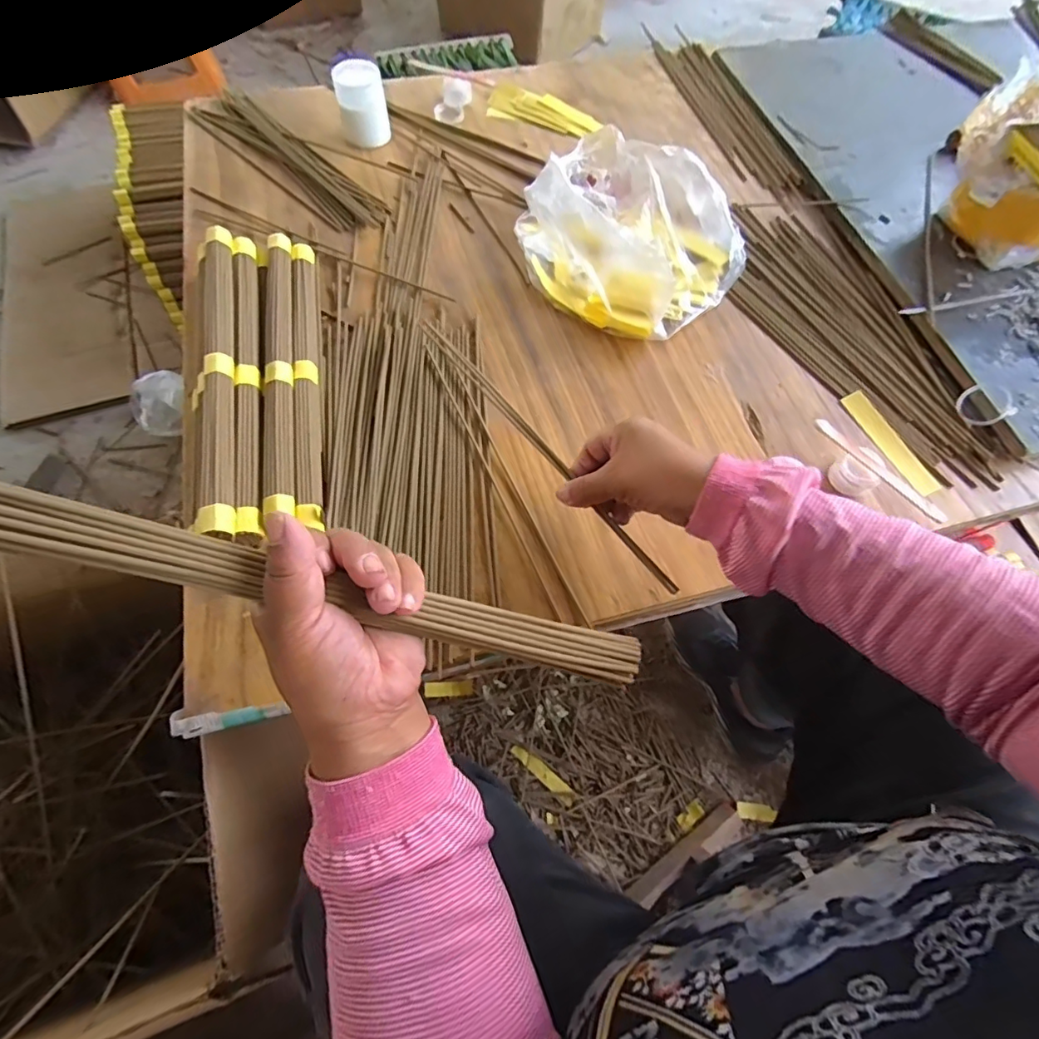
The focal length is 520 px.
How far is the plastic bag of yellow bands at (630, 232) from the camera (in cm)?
51.8
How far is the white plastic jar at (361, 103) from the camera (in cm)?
62.0
